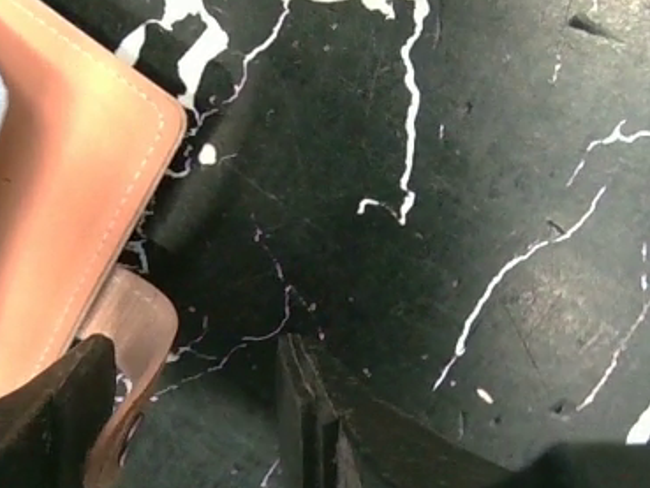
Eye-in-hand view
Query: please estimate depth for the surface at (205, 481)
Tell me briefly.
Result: Somewhere near 17.7 centimeters.
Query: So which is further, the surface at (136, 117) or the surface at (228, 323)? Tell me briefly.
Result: The surface at (228, 323) is further away.
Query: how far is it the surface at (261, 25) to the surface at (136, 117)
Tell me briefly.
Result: Roughly 3.1 centimeters.
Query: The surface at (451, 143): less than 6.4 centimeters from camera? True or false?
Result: false
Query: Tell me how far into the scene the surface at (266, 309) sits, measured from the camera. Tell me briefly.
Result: Around 15.7 centimeters.
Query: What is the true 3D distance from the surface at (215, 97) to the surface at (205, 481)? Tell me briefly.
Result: They're about 9.9 centimeters apart.
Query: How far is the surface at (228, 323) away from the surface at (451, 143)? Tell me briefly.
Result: Straight line: 6.4 centimeters.
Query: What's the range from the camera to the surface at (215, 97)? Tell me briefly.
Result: I'd estimate 14.3 centimeters.
